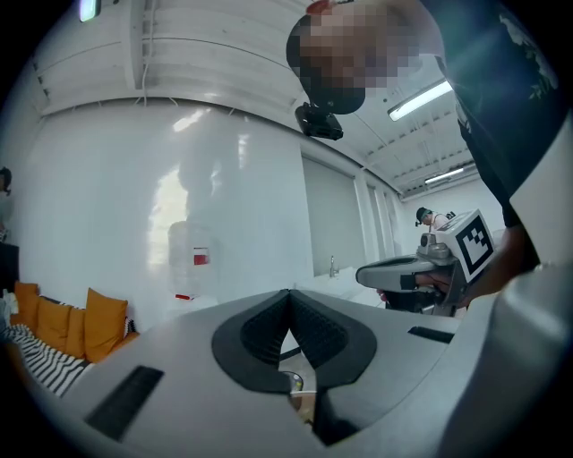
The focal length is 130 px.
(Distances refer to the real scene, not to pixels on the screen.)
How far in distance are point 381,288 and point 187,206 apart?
125.7cm

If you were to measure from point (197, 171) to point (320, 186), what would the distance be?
67.06 inches

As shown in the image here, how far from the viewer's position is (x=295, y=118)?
1.539m

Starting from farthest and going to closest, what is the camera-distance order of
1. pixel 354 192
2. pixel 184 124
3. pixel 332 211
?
pixel 354 192, pixel 332 211, pixel 184 124

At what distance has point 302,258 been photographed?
1.438 metres

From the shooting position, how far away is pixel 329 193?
2173mm

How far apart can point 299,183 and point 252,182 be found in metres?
0.613

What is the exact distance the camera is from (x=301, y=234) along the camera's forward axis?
1492 mm

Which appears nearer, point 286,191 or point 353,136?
point 286,191

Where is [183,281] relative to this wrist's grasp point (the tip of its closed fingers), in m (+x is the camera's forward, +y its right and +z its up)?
(0.534, -0.605, -0.272)

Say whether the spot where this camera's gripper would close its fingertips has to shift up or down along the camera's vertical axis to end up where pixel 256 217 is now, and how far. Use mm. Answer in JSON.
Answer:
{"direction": "up", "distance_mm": 127}

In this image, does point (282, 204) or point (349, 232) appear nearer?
point (282, 204)

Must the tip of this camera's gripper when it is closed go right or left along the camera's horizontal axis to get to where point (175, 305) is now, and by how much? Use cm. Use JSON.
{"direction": "left", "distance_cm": 64.5}

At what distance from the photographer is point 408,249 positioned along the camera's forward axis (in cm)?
381.1

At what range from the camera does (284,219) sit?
4.644 feet

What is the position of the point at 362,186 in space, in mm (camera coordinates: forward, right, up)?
(2698, 1669, 866)

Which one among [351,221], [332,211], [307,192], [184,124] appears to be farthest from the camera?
[351,221]

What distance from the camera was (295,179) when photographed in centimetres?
161.3

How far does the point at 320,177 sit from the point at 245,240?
1.653 m

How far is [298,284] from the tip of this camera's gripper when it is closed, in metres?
1.310

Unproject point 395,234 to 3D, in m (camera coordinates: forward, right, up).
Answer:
(3.538, 3.381, -0.287)

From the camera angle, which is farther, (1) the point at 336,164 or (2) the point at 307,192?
(1) the point at 336,164

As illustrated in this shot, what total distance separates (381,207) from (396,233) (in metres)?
1.133

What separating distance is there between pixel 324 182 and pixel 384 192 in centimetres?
293.3

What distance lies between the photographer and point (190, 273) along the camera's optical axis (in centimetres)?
66.7

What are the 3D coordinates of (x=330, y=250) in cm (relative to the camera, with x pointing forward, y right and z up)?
(192.0, 65.3, -37.4)

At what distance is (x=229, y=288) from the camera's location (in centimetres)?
100.4
